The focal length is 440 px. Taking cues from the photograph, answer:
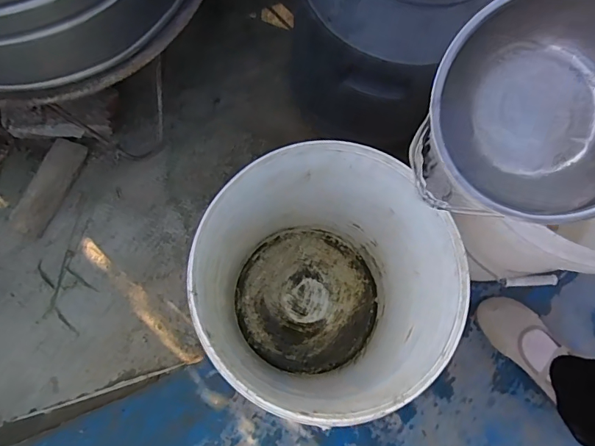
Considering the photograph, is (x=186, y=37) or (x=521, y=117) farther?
(x=186, y=37)

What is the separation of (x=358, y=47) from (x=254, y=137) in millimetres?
360

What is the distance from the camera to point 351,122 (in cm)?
75.2

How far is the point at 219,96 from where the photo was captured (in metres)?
0.907

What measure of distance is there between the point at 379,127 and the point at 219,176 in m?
0.321

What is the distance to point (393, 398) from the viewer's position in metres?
0.444

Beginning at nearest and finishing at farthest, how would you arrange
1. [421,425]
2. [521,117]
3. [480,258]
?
[521,117], [480,258], [421,425]

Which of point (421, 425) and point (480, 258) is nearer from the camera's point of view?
point (480, 258)

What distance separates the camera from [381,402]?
0.446 metres

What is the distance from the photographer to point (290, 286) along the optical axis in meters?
0.810

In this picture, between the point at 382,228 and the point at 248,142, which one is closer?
the point at 382,228

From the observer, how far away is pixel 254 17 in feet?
3.164

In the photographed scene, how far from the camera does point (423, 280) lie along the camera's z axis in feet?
1.888

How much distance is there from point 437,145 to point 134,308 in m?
0.634

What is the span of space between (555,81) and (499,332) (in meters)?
0.504

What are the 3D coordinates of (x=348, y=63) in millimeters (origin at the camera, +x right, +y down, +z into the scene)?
(70, -218, 603)

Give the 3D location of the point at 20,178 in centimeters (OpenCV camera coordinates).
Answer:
(-53.3, -8.6, 83.7)

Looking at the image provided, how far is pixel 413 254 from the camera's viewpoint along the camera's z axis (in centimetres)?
60.5

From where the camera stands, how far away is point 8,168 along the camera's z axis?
0.839 metres

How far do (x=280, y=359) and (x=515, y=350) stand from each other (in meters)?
0.406

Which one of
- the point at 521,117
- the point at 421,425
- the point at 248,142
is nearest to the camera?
the point at 521,117

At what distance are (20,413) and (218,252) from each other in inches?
19.46

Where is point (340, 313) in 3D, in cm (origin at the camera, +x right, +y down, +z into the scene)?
(7.9, 16.5, 80.0)
